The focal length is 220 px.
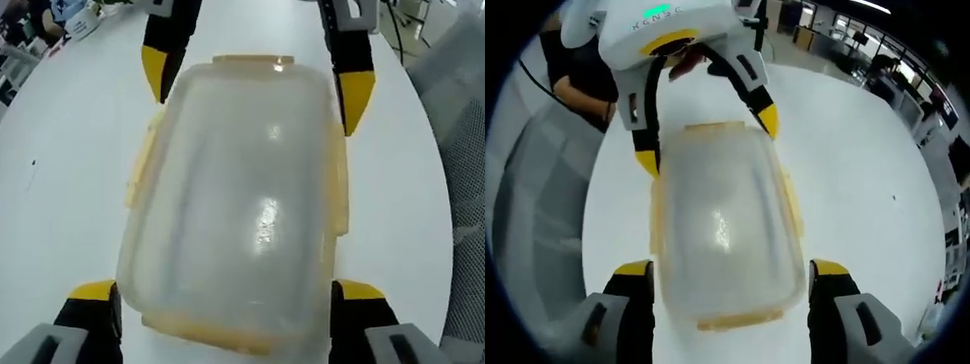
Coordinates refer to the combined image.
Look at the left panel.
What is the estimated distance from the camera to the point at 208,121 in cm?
14.7

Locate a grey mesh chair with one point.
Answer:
(483, 191)

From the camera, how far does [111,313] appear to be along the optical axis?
0.061 meters

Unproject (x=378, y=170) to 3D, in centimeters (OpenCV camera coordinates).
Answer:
(12.8, -1.1, 17.3)

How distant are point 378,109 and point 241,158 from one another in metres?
0.180

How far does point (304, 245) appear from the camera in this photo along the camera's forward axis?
0.115 meters

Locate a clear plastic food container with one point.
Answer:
[239, 201]

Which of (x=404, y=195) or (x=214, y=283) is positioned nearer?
(x=214, y=283)

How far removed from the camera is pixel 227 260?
0.375ft

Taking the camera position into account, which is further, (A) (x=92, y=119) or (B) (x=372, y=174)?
(A) (x=92, y=119)

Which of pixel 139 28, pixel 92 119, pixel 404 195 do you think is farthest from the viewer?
pixel 139 28

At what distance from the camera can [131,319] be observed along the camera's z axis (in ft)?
0.473

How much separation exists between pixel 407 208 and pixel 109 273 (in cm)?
28.5

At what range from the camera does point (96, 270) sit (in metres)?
0.164

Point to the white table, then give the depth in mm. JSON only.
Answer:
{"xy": [65, 162], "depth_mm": 223}

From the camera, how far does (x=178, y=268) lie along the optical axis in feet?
0.374

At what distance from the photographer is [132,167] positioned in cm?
20.2

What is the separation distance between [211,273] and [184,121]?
10.5cm

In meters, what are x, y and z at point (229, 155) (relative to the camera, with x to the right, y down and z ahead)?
(-0.008, -0.017, 0.137)

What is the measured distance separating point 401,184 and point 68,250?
1.160ft
